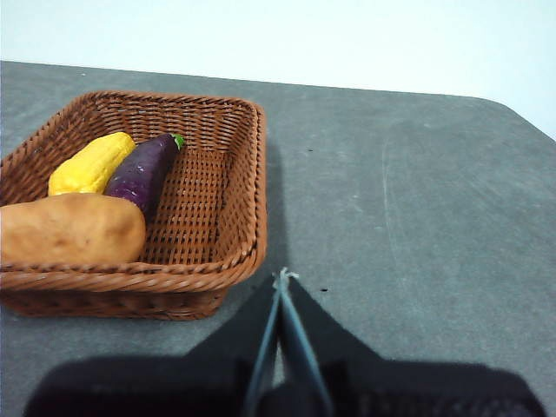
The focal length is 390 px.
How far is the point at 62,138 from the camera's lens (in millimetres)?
342

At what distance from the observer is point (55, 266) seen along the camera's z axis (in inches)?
7.90

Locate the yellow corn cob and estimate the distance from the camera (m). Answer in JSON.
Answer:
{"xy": [91, 162], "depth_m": 0.308}

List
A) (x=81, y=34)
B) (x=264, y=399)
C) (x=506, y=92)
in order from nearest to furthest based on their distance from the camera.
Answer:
(x=264, y=399) → (x=81, y=34) → (x=506, y=92)

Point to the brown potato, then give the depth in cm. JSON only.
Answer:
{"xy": [70, 229], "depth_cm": 21.9}

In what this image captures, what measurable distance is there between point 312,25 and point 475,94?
0.323m

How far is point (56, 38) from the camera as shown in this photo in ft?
2.164

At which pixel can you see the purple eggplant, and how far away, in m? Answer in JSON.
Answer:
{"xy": [145, 170], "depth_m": 0.308}

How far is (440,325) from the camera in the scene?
10.72 inches

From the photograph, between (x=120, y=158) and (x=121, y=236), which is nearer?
(x=121, y=236)

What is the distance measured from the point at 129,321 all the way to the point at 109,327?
1.2 cm

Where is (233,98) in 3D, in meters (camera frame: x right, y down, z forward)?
(-0.056, -0.118, 0.424)

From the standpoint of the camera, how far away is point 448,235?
36.0cm

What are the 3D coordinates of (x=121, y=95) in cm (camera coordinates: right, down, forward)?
(-16.9, -11.6, 40.6)

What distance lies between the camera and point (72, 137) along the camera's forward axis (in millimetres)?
357

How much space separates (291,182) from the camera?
41.8cm

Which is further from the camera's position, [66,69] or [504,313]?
[66,69]

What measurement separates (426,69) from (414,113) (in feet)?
0.388

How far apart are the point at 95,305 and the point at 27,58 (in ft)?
2.091

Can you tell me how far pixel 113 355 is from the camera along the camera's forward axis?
0.232m
